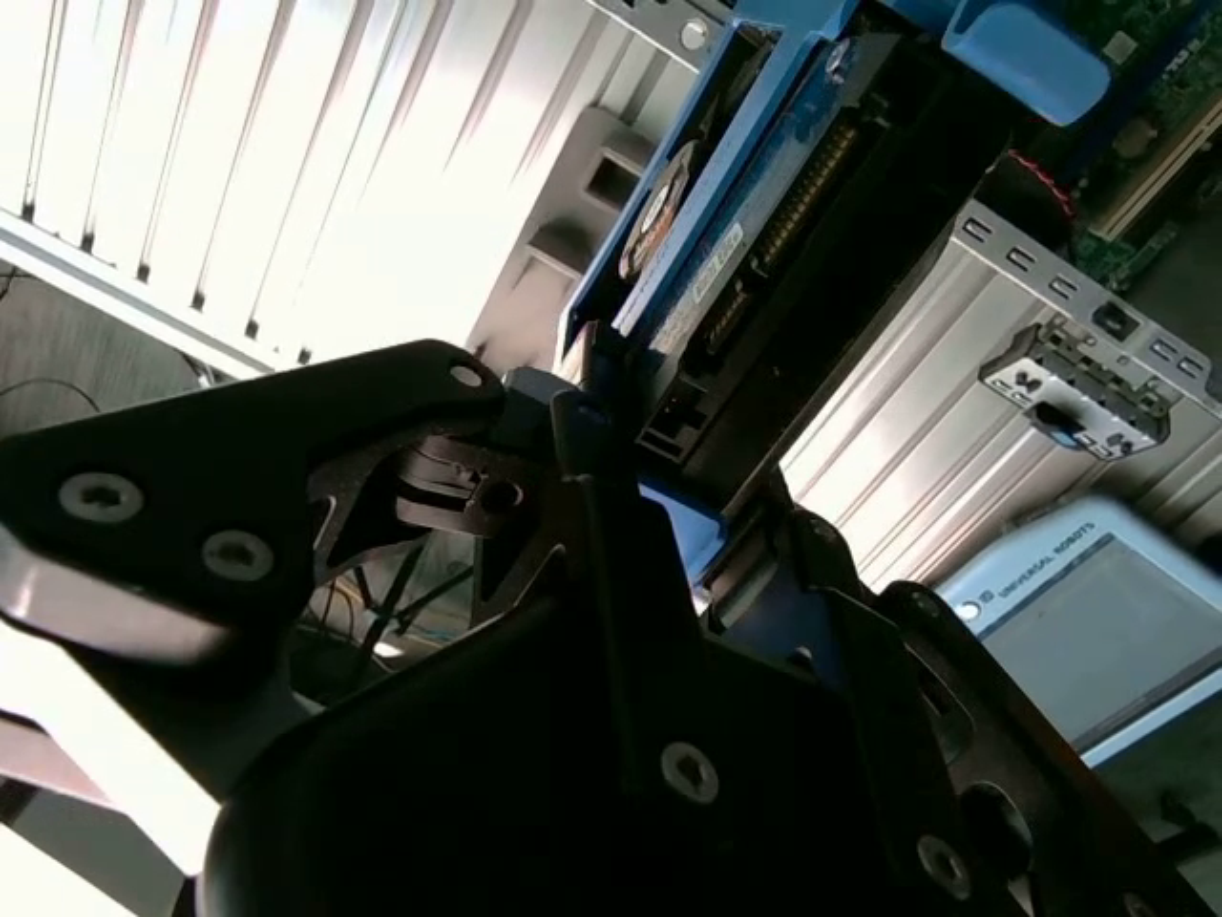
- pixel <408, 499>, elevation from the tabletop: 39 centimetres
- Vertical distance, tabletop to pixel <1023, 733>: 40 centimetres
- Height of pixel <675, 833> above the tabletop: 44 centimetres
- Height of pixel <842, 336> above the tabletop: 36 centimetres
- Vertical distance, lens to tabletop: 48 centimetres
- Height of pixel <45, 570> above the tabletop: 43 centimetres
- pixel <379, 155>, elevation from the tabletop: 0 centimetres
